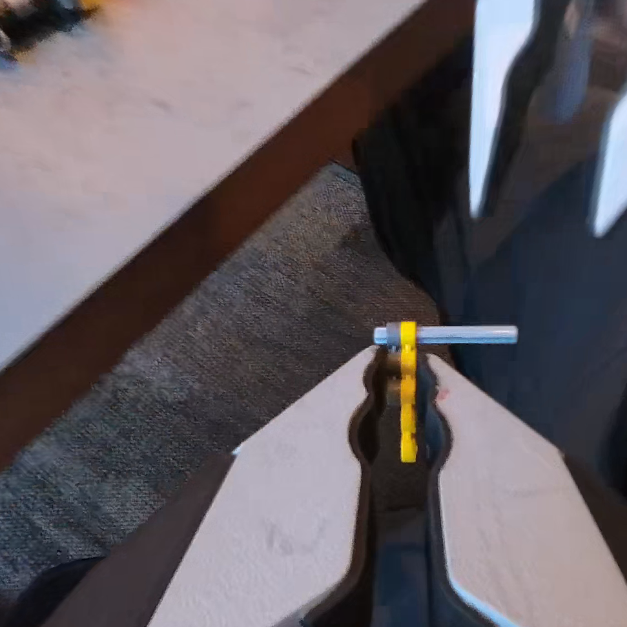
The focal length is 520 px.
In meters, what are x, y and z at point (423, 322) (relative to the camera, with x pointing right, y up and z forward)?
(0.205, -0.024, 0.934)

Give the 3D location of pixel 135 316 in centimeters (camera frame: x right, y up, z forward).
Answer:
(-5.9, -0.4, 19.8)

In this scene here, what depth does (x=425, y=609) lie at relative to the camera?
210 mm

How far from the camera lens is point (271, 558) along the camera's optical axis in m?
0.073

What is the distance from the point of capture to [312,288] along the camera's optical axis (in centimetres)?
101.3

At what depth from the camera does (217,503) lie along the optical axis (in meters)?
0.085

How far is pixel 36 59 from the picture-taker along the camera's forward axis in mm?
248

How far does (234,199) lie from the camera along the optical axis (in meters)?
0.209

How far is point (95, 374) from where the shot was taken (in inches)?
7.70

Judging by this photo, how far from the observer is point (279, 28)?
9.49 inches

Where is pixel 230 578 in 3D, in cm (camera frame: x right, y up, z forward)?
(-1.1, -3.8, 7.0)

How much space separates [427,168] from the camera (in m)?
0.330
